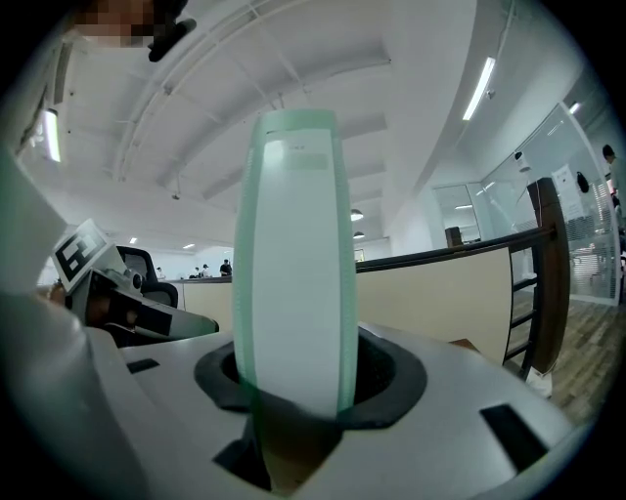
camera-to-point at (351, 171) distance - 11.9 ft
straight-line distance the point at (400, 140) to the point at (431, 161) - 3.0 ft
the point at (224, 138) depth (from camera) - 7.0 ft
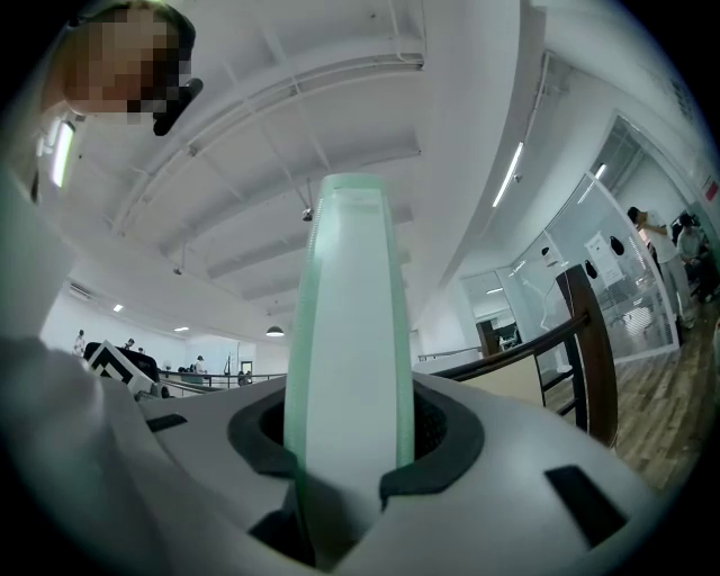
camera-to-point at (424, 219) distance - 8.7 ft
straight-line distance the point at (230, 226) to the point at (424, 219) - 11.3 ft
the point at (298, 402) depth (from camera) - 0.2 ft
